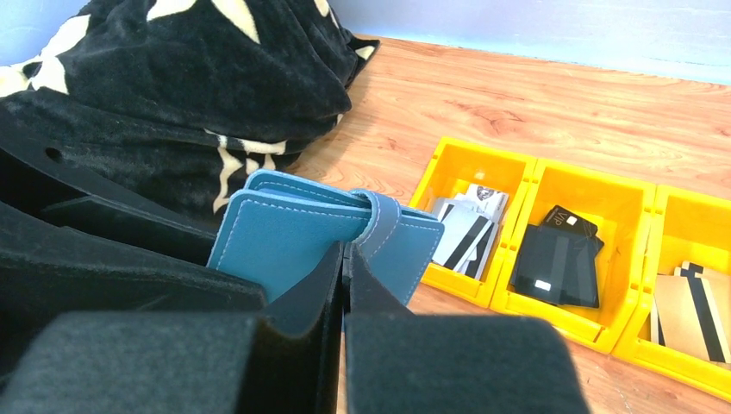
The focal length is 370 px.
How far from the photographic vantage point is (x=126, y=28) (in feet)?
1.31

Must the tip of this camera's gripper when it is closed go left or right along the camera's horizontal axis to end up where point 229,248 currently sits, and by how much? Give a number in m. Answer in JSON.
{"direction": "left", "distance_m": 0.042}

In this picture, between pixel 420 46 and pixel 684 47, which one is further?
pixel 420 46

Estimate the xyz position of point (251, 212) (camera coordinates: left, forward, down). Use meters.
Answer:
(0.039, 0.130, 0.003)

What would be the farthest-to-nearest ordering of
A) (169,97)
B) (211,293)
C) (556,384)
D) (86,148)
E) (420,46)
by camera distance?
(420,46) > (169,97) > (86,148) > (211,293) > (556,384)

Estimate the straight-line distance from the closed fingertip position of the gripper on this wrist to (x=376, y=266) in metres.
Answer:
0.02

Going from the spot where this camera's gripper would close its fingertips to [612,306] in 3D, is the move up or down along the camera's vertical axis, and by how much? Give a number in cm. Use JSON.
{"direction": "down", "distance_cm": 8.2}

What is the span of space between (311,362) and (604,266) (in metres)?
0.47

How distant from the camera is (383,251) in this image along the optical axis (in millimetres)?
164

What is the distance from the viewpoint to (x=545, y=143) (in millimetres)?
534

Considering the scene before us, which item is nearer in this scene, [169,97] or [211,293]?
[211,293]

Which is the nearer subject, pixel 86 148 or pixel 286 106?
pixel 86 148

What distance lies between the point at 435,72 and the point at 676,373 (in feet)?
1.72

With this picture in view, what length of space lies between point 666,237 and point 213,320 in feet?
1.74

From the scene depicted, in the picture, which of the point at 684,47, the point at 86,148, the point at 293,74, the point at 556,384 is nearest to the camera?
the point at 556,384

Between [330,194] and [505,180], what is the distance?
39.0 centimetres

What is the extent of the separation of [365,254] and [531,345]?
4.67 inches

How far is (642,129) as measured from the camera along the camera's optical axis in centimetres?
51.1

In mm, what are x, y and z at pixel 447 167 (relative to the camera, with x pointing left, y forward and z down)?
(-117, 505, -50)

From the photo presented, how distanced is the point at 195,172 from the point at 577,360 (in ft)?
1.51

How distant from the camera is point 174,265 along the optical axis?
0.407 feet

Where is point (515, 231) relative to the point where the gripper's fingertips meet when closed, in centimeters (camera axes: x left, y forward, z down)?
(-17.0, 24.6, 0.9)

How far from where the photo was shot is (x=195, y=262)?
14.3 cm

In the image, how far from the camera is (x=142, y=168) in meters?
0.37

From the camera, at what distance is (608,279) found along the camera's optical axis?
41.0 centimetres

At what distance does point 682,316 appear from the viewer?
384 mm

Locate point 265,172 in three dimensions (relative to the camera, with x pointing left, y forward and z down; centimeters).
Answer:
(3.6, 13.8, -1.2)
